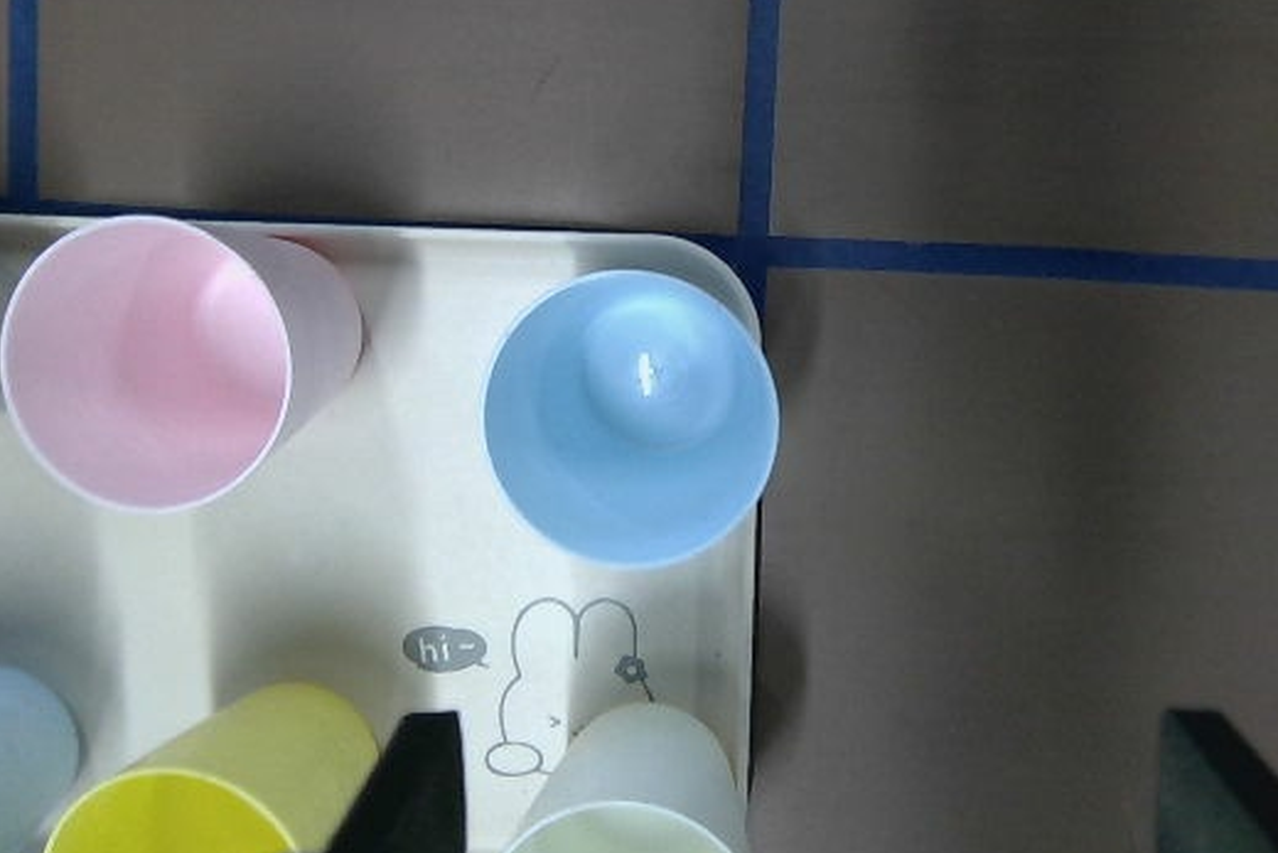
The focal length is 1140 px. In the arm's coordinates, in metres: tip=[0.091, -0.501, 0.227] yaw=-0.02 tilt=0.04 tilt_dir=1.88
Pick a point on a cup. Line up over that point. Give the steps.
Cup: at (173, 350)
Where the gripper would land: (785, 447)
Offset right in the image ≈ -0.189 m
Offset up in the image ≈ 0.039 m
Image right, in the arm's axes = (cos(yaw), sin(yaw)) = (cos(-0.02), sin(-0.02)) = (1.000, -0.020)
Image up, in the arm's axes = (-sin(yaw), cos(yaw)) = (0.020, 1.000)
Move = offset right × image right + offset up × image up = -0.189 × (1.000, -0.020) + 0.039 × (0.020, 1.000) = (-0.188, 0.043) m
Goal = tip + move = (0.091, -0.501) + (-0.188, 0.043) = (-0.097, -0.458) m
Length of the move = √((-0.188)² + 0.043²) = 0.193 m
Lined up to begin with (within 0.02 m)? 0.193 ≥ 0.02, so no
